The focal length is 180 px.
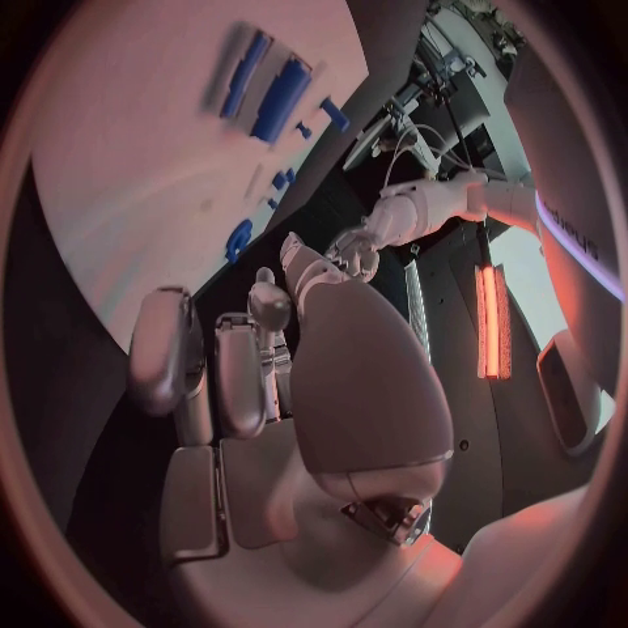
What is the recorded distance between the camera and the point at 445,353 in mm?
1718

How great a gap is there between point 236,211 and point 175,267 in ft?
0.356

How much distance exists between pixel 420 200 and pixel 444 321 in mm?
2210

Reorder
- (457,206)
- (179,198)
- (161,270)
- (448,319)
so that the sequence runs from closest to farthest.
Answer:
(179,198), (161,270), (457,206), (448,319)

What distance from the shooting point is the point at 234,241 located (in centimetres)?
28.2

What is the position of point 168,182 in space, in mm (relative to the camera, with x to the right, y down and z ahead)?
(-104, -77, 91)

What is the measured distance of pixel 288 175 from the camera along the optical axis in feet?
0.886

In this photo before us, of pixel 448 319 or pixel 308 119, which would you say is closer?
pixel 308 119

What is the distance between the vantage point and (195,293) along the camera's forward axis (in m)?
0.299

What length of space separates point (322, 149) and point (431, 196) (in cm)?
27.3

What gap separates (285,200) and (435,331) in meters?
2.321

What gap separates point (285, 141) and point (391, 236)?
0.856 ft

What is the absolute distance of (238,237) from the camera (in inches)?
11.30

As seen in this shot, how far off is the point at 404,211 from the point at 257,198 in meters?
0.297

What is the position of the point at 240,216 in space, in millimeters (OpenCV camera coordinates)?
(-113, -127, 258)

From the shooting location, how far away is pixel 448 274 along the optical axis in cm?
211.1

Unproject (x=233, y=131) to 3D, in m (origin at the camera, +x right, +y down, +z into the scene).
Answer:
(-0.065, -0.125, 0.111)

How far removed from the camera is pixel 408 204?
0.316 meters

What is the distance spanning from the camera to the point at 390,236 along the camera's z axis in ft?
1.108

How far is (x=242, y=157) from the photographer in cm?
15.1

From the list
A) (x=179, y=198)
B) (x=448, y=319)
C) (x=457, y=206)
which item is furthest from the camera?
(x=448, y=319)

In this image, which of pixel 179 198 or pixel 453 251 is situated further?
pixel 453 251
